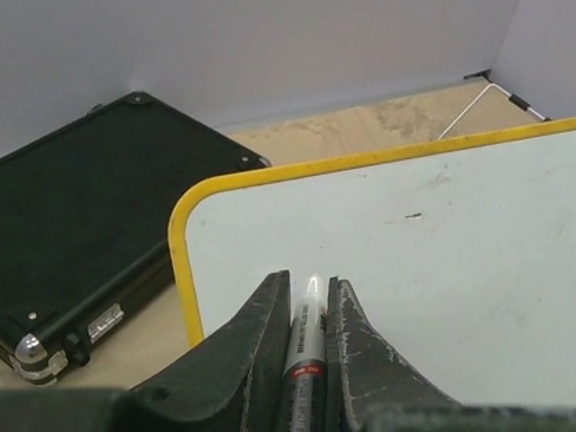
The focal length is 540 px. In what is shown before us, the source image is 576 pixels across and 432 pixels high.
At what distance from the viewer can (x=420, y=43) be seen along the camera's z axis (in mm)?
800

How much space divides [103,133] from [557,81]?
672mm

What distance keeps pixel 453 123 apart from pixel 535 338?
0.599 m

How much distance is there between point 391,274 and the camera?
208 millimetres

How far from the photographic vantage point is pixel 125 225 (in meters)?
0.500

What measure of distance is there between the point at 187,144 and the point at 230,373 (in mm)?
528

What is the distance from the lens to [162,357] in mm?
475

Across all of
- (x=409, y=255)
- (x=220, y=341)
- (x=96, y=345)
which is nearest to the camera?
(x=220, y=341)

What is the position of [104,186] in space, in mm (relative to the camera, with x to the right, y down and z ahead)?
(-174, -29, 532)

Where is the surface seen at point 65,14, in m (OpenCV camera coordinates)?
(-0.221, -0.201, 0.553)

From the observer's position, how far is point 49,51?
22.47 inches

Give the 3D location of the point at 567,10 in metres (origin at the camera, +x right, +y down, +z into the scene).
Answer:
(0.419, -0.309, 0.762)

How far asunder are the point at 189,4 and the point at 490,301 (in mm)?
507

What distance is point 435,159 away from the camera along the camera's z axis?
217mm

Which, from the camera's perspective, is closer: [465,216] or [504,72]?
[465,216]

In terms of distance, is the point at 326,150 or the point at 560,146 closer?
the point at 560,146

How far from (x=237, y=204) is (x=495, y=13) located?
2.571 feet

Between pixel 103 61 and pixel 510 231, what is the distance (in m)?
0.514

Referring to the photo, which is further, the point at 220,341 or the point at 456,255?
the point at 456,255

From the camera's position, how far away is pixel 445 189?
0.215m

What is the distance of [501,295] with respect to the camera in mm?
220

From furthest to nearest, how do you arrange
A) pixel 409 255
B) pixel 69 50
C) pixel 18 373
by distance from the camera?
pixel 69 50
pixel 18 373
pixel 409 255

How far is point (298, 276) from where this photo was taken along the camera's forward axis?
0.665ft
